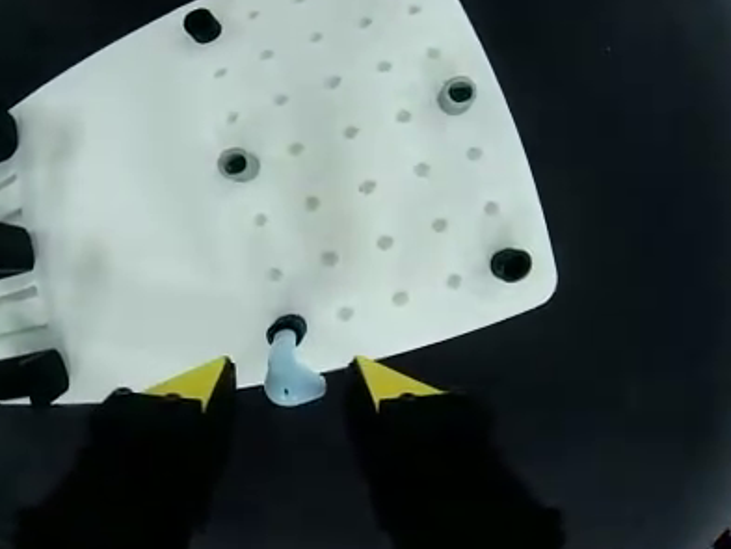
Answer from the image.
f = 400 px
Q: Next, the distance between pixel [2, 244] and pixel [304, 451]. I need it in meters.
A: 0.152 m
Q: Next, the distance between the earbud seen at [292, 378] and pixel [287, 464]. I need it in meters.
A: 0.070 m
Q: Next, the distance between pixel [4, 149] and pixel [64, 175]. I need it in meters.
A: 0.039 m
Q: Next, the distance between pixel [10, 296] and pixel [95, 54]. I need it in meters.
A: 0.131 m
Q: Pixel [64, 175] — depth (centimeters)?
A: 13.2 cm
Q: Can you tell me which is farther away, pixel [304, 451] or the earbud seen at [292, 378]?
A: pixel [304, 451]
